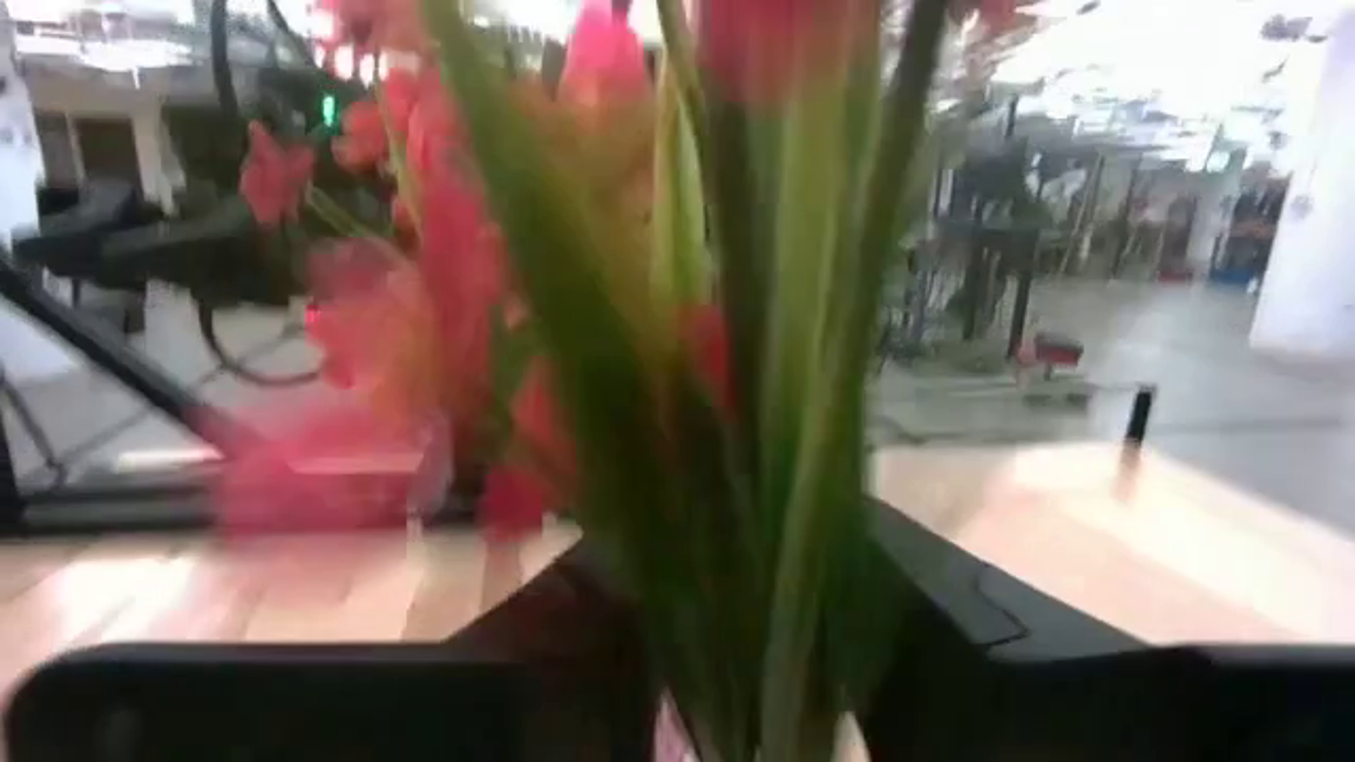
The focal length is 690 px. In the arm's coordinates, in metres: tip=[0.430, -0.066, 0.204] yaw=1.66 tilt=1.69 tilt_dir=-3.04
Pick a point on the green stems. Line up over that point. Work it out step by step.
Green stems: pixel (720, 424)
Spot straight below the gripper: below the image
Offset right in the image ≈ -0.007 m
Offset up in the image ≈ -0.025 m (measured parallel to the ground, though from here the point appears above the landing spot)
Image right, in the arm's axes = (cos(yaw), sin(yaw)) = (cos(1.66), sin(1.66)) = (-0.089, 0.996)
Image up, in the arm's axes = (-sin(yaw), cos(yaw)) = (-0.996, -0.089)
Move = offset right × image right + offset up × image up = -0.007 × (-0.089, 0.996) + (-0.025) × (-0.996, -0.089) = (0.026, -0.005) m
Target = tip + move = (0.430, -0.066) + (0.026, -0.005) = (0.456, -0.071) m
Length of the move = √(0.026² + (-0.005)²) = 0.026 m
Lined up before the move (within 0.02 m)? 0.026 ≥ 0.02, so no
